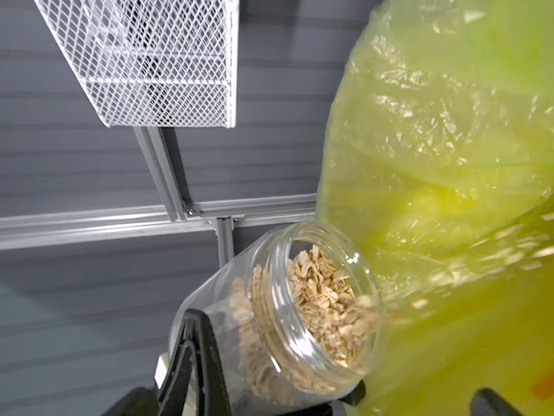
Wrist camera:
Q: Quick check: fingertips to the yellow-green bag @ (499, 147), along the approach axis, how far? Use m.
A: 0.108 meters
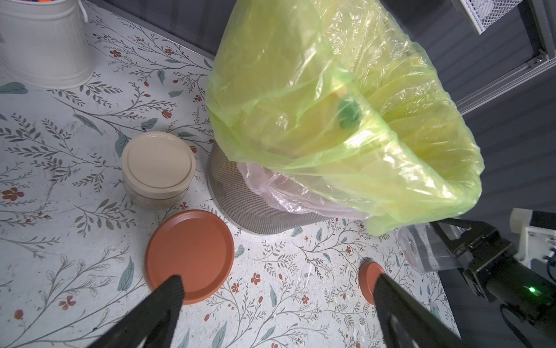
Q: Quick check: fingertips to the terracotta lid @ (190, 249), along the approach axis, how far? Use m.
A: 0.074 meters
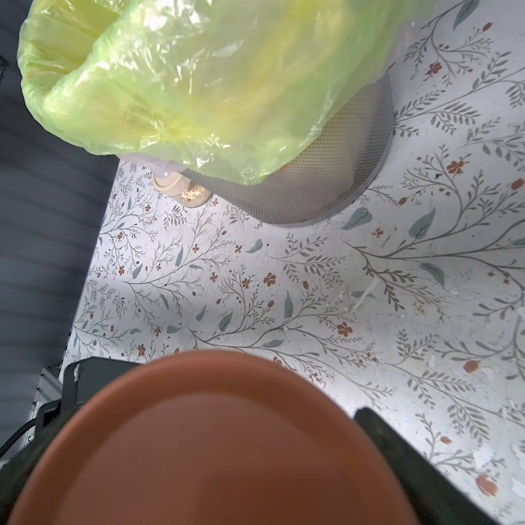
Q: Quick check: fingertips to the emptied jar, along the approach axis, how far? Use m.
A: 0.367 meters
